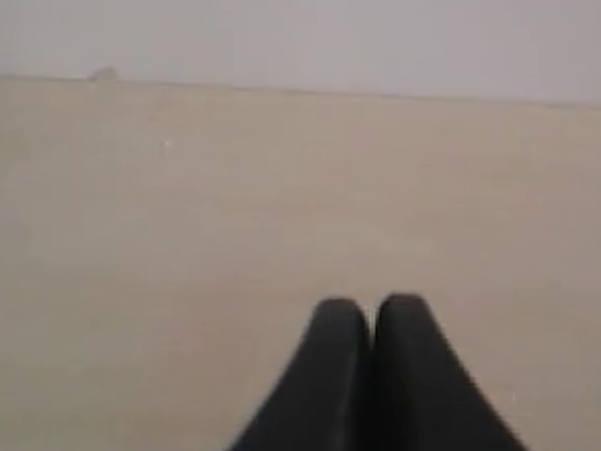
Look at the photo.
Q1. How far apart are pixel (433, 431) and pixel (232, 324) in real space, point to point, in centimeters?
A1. Around 39.7 centimeters

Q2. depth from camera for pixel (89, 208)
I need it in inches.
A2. Around 22.7 inches

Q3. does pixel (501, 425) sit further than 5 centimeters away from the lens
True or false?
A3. True

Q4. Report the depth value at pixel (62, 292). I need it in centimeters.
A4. Around 50.9 centimeters

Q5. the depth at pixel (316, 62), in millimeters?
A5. Around 698 millimeters

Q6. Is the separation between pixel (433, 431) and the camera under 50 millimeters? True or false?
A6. False

